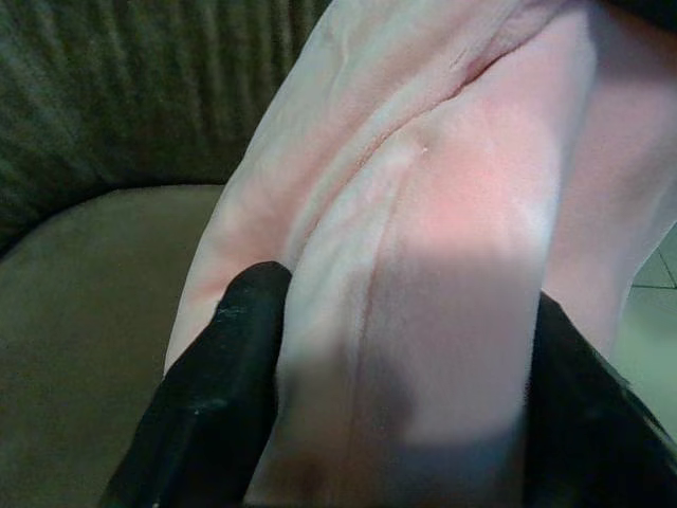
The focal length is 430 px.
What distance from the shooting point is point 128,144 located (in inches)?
20.18

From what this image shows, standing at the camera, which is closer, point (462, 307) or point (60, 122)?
point (462, 307)

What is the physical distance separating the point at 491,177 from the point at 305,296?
0.036m

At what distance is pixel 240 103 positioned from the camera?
495mm

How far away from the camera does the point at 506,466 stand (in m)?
0.064

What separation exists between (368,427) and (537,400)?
0.026 meters

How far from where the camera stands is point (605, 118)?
0.300 ft

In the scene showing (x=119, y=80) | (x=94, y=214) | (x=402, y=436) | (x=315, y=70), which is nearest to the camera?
(x=402, y=436)

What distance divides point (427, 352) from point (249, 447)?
29mm

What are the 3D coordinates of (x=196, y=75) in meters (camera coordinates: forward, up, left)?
(0.468, 0.197, 0.162)

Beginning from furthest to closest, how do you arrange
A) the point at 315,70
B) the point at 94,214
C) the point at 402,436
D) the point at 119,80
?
the point at 94,214 → the point at 119,80 → the point at 315,70 → the point at 402,436

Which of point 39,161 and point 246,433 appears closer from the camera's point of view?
point 246,433

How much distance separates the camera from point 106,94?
461mm

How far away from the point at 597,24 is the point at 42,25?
0.502 metres

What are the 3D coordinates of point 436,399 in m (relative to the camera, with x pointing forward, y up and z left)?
(0.061, -0.020, -0.013)

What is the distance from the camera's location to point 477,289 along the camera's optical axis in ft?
0.208

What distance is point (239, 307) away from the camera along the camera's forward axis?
0.073 meters

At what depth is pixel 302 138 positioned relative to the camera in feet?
0.342

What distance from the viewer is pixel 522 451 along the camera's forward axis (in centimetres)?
6.5

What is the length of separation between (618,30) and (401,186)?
0.181ft

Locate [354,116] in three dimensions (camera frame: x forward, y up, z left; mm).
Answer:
(90, 29, -2)

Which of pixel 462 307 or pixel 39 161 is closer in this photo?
pixel 462 307
